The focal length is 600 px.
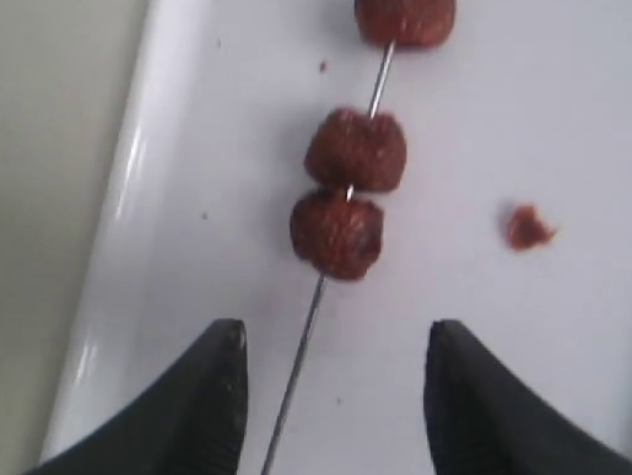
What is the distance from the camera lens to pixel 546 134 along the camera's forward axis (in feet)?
0.50

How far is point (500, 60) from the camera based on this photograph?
158 millimetres

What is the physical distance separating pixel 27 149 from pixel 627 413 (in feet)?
0.76

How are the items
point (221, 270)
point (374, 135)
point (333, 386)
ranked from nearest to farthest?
point (374, 135)
point (333, 386)
point (221, 270)

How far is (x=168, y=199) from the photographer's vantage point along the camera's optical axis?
211mm

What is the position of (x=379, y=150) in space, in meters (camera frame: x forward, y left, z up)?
(0.156, -0.017, 0.023)

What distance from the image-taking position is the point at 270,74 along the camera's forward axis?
0.19 m

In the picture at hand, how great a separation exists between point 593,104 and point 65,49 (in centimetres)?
20.1

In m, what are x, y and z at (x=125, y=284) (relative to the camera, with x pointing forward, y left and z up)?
(0.214, 0.066, -0.016)

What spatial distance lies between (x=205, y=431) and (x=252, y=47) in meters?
0.14

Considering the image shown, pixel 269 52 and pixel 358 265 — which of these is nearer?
pixel 358 265

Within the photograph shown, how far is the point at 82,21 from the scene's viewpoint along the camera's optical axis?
242 millimetres

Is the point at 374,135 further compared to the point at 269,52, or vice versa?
the point at 269,52

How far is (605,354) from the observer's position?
5.74 inches

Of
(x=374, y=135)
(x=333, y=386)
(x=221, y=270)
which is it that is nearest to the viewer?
(x=374, y=135)

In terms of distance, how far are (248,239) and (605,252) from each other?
104 mm

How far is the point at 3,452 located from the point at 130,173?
0.395 ft

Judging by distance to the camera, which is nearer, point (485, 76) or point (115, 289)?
point (485, 76)

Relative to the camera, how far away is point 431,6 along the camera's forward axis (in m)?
0.15

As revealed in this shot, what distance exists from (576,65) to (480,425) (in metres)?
0.10

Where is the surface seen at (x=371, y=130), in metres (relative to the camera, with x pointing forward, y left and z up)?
(0.158, -0.015, 0.028)

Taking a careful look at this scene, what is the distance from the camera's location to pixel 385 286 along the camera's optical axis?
0.17m

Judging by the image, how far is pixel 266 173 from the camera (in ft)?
0.63
